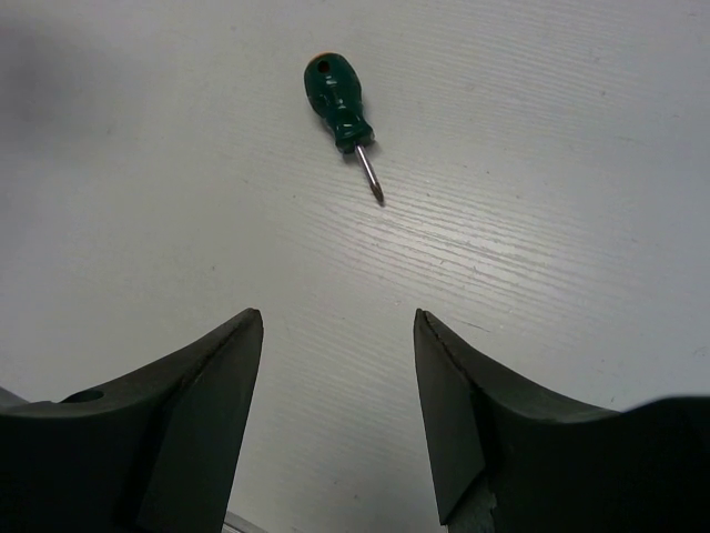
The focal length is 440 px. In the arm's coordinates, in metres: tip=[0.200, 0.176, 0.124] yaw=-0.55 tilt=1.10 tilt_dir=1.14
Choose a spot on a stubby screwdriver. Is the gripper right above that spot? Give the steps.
Stubby screwdriver: at (334, 89)
Going straight down, the gripper lands at: (387, 339)
Error right in the image: about -0.026 m
Error up in the image: about 0.147 m
Image right, in the arm's axes = (cos(yaw), sin(yaw)) = (cos(-0.55), sin(-0.55)) = (0.853, -0.523)
Image up, in the arm's axes = (-sin(yaw), cos(yaw)) = (0.523, 0.853)
Move = error right * image right + error up * image up = -0.026 * (0.853, -0.523) + 0.147 * (0.523, 0.853) = (0.055, 0.139) m
New position = tip + move = (0.200, 0.176) + (0.055, 0.139) = (0.255, 0.315) m
Length of the move = sqrt(0.055^2 + 0.139^2) = 0.149 m
Lined up (within 0.02 m)? 0.149 >= 0.02, so no
